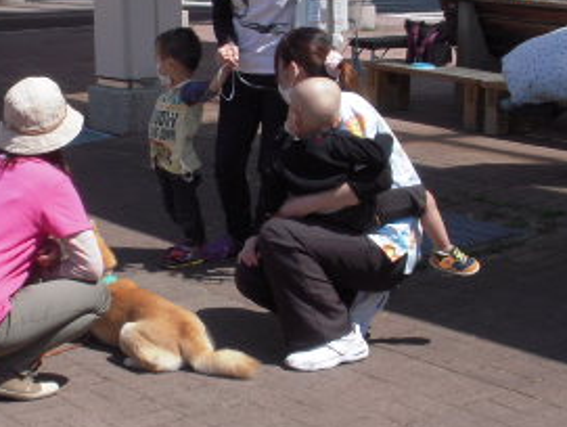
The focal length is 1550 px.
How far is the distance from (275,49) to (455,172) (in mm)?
2654

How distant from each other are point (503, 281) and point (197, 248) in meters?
1.51

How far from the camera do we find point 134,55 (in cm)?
1136

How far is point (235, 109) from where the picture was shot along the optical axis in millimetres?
7774

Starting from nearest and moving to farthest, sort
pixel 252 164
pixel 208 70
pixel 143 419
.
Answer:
pixel 143 419, pixel 252 164, pixel 208 70

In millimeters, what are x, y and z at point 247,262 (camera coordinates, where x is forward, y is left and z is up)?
(6488, 149, -205)

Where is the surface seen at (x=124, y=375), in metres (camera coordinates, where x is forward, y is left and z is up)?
(6.32, 0.65, -0.66)

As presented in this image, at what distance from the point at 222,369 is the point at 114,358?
1.83 ft

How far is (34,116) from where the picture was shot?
5.81 m

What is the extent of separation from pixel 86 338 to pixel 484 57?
6.76 m

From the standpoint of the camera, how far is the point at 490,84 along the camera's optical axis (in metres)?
11.4

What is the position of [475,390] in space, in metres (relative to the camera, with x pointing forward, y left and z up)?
(6.14, -0.75, -0.69)

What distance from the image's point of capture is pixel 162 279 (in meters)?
7.69

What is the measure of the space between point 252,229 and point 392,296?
0.89 m

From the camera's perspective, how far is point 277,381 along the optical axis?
6.22m

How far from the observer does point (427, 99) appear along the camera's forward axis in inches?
524

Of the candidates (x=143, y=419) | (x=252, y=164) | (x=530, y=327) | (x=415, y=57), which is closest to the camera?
(x=143, y=419)

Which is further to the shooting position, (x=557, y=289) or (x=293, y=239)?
(x=557, y=289)

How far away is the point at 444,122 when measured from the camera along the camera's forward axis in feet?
39.6

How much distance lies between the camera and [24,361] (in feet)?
19.4

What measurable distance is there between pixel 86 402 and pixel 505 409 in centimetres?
159

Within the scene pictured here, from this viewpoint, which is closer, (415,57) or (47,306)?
(47,306)
